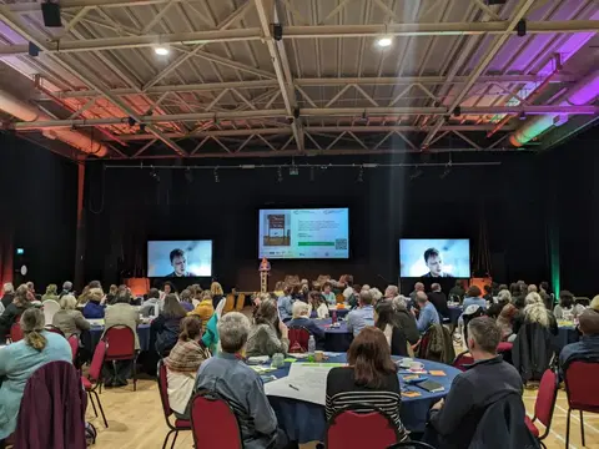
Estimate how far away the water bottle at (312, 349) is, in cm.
498.0
